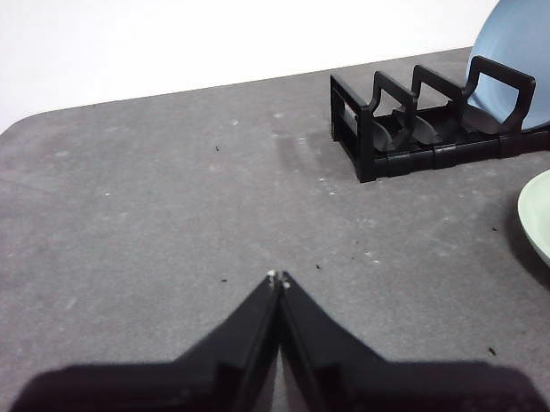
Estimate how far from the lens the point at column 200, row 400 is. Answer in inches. 2.0
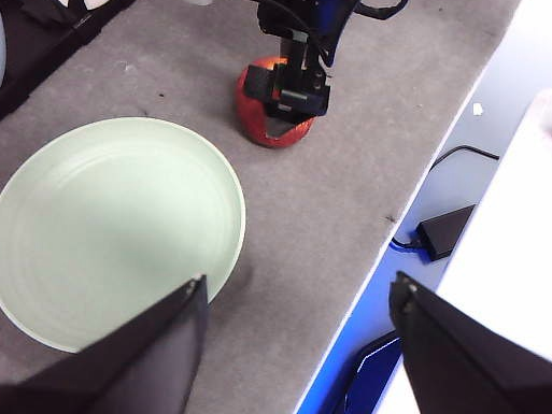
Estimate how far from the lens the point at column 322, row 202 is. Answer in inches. 16.8
